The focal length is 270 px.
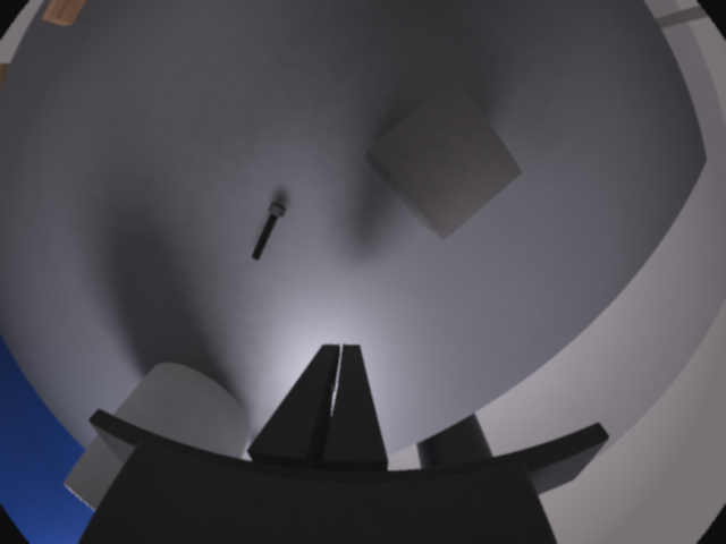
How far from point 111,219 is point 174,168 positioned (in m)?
0.059

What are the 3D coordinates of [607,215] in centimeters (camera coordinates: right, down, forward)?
(14.0, -3.2, 10.6)

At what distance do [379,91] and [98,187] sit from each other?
0.164m

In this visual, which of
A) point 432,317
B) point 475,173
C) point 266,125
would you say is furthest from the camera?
point 432,317

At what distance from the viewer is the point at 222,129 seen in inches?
3.68

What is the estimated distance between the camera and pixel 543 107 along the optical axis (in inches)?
3.52

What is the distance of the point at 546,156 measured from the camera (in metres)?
0.098

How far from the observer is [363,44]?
83 mm

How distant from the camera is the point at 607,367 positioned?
139.3 cm

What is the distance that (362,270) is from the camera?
0.378ft

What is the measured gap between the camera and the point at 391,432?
0.498ft

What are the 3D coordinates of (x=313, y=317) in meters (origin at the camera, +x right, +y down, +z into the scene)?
(-0.023, 0.022, 0.123)

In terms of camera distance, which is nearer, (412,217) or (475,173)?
(475,173)

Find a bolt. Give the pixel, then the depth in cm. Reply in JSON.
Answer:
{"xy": [268, 228], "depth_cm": 10.4}

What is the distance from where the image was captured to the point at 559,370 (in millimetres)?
1347

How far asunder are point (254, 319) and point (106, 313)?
126 mm

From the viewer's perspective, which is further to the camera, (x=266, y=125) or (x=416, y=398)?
(x=416, y=398)

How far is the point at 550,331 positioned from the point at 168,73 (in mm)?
251
